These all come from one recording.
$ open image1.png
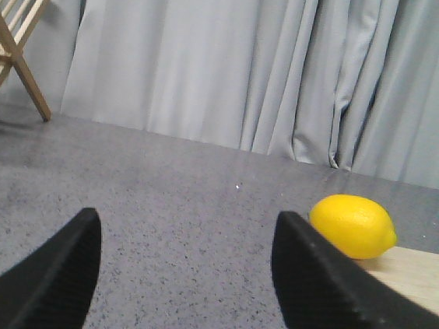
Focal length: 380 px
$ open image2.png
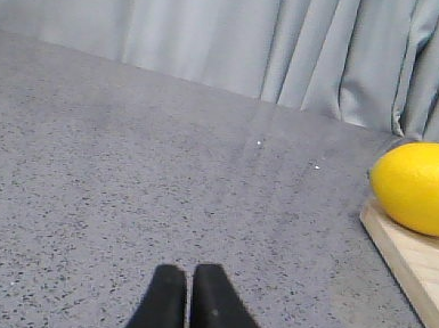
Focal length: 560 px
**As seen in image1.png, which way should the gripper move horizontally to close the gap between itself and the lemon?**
right

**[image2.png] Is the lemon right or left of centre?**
right

